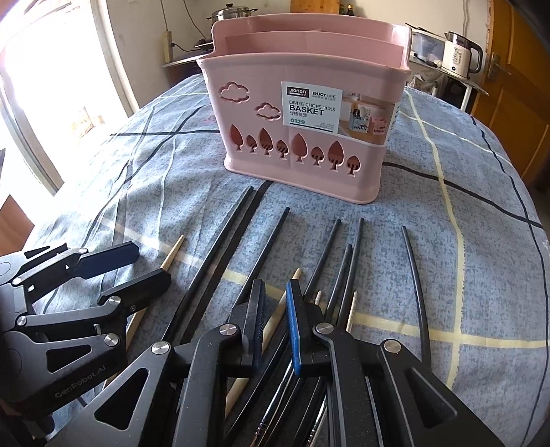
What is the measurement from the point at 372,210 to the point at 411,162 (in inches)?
3.71

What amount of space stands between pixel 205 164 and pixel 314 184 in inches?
4.38

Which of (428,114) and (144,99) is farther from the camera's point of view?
(144,99)

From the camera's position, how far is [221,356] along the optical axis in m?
0.06

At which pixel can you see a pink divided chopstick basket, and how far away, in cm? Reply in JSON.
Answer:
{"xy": [303, 121], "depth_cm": 13.5}

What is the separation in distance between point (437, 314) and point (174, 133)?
1.116 feet

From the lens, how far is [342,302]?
0.389 ft

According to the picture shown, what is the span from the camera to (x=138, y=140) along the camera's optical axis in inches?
10.51

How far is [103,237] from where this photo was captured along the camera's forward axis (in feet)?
0.53

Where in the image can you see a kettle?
(459, 54)

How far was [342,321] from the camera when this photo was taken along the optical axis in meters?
0.11

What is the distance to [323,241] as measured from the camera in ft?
0.48

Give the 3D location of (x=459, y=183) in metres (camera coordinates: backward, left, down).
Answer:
(-0.171, -0.198, -0.046)

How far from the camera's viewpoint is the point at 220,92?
0.14 meters

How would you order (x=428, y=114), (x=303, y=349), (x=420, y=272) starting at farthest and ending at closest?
(x=428, y=114)
(x=420, y=272)
(x=303, y=349)

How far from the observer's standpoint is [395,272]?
127 mm

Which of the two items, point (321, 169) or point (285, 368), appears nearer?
point (285, 368)

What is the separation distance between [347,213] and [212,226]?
101mm

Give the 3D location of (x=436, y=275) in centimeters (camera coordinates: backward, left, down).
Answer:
(-12.0, -11.3, 3.5)
